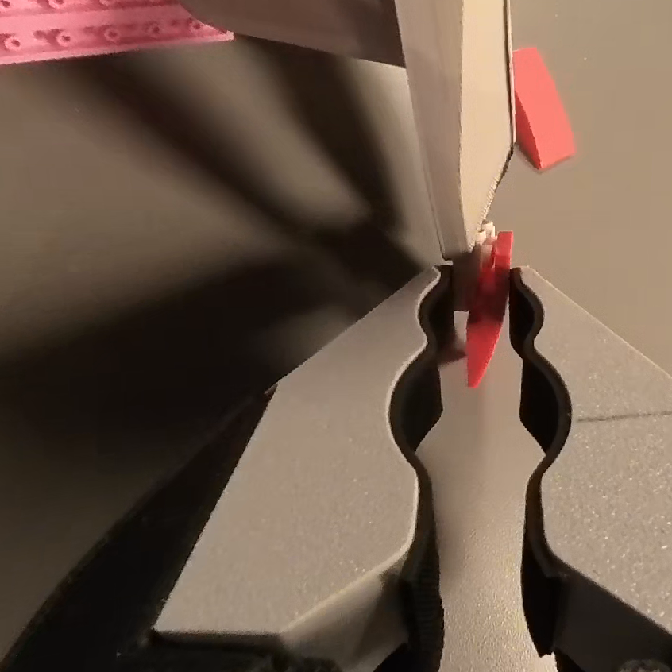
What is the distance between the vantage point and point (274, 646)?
0.220 ft

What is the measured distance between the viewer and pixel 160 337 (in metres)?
0.137

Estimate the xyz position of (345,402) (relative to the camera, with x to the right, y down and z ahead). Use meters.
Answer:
(0.002, 0.010, 0.096)

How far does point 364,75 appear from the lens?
17.0 cm

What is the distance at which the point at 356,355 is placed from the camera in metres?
0.107

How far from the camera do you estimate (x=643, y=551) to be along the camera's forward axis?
2.61 inches

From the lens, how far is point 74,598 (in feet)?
0.250

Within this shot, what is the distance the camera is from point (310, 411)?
9.6 cm

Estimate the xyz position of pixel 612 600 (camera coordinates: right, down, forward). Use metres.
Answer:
(0.029, 0.028, 0.062)

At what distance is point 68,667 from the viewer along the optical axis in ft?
0.228

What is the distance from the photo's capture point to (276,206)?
15.2cm

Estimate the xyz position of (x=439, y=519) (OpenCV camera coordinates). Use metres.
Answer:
(0.024, 0.041, 0.142)
